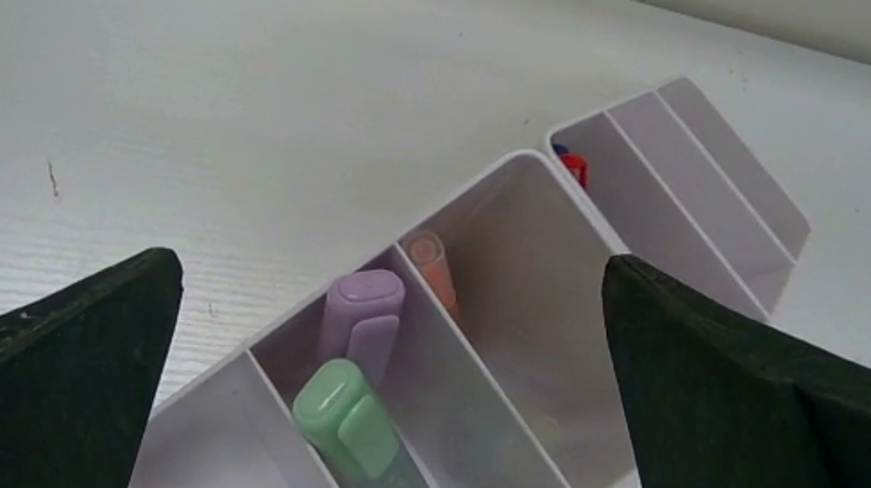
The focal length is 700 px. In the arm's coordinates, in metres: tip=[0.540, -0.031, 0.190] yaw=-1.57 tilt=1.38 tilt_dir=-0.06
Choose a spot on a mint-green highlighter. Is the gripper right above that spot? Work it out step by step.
Mint-green highlighter: pixel (342, 417)
Spot straight below the gripper: (331, 339)
Error right in the picture ~ 0.005 m
Error up in the picture ~ -0.021 m
Picture right, in the arm's axes = (cos(yaw), sin(yaw)) = (cos(-1.57), sin(-1.57)) = (0.001, -1.000)
Picture up, in the arm's axes = (-sin(yaw), cos(yaw)) = (1.000, 0.001)
Move = error right * picture right + error up * picture up = 0.005 * (0.001, -1.000) + (-0.021) * (1.000, 0.001) = (-0.021, -0.005) m
Goal = tip + move = (0.540, -0.031) + (-0.021, -0.005) = (0.519, -0.036) m
Length of the move = sqrt((-0.021)**2 + (-0.005)**2) = 0.022 m
Lined up (within 0.02 m)? 0.022 >= 0.02, so no
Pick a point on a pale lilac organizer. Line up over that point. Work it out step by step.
Pale lilac organizer: pixel (505, 408)
Spot straight below the gripper: (331, 339)
Error right in the picture ~ 0.050 m
Error up in the picture ~ -0.018 m
Picture right, in the arm's axes = (cos(yaw), sin(yaw)) = (cos(-1.57), sin(-1.57)) = (0.001, -1.000)
Picture up, in the arm's axes = (-sin(yaw), cos(yaw)) = (1.000, 0.001)
Move = error right * picture right + error up * picture up = 0.050 * (0.001, -1.000) + (-0.018) * (1.000, 0.001) = (-0.018, -0.050) m
Goal = tip + move = (0.540, -0.031) + (-0.018, -0.050) = (0.522, -0.081) m
Length of the move = sqrt((-0.018)**2 + (-0.050)**2) = 0.053 m
Lined up before moving (within 0.02 m)? 0.053 >= 0.02, so no
